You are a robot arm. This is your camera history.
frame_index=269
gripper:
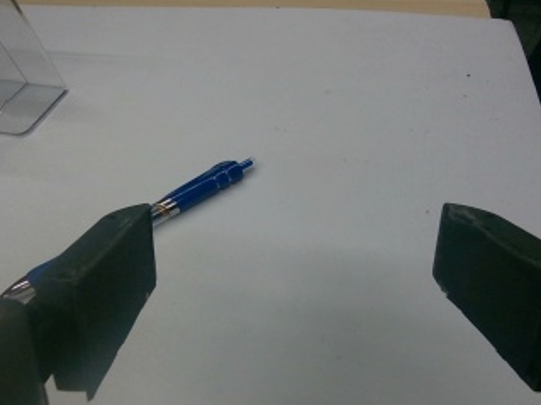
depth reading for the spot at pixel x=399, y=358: 0.16 m
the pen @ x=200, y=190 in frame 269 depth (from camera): 0.21 m
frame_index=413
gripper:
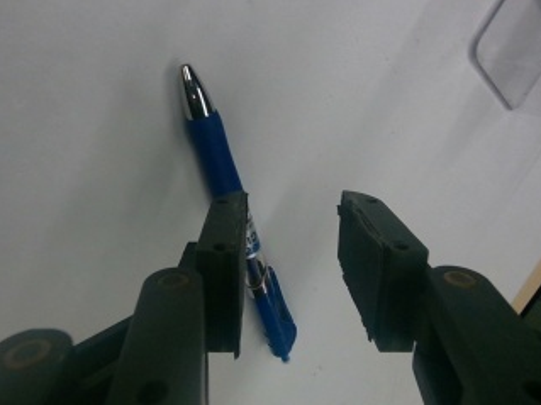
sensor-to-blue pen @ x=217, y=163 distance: 0.13 m
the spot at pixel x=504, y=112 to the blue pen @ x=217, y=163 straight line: 0.17 m
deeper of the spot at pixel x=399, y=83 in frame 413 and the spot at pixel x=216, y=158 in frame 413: The spot at pixel x=399, y=83 in frame 413
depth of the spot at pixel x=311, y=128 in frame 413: 0.15 m
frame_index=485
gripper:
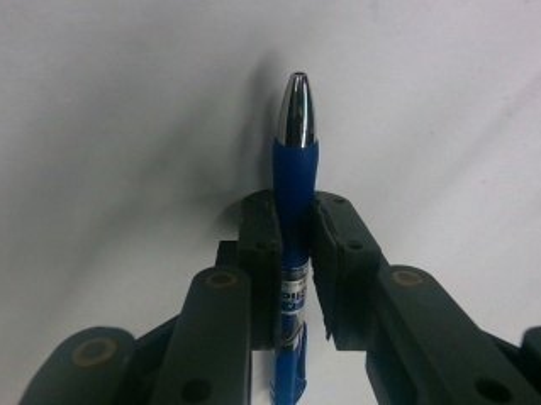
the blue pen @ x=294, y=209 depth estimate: 0.09 m
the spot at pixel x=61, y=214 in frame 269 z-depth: 0.21 m
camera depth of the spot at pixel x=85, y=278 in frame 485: 0.11 m
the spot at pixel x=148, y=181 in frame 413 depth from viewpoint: 0.13 m
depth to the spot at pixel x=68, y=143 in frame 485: 0.08 m
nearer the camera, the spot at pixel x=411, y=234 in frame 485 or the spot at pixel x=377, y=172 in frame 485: The spot at pixel x=377, y=172 in frame 485
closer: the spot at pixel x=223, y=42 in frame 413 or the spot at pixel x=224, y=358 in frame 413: The spot at pixel x=223, y=42 in frame 413
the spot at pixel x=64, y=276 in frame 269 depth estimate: 0.06 m
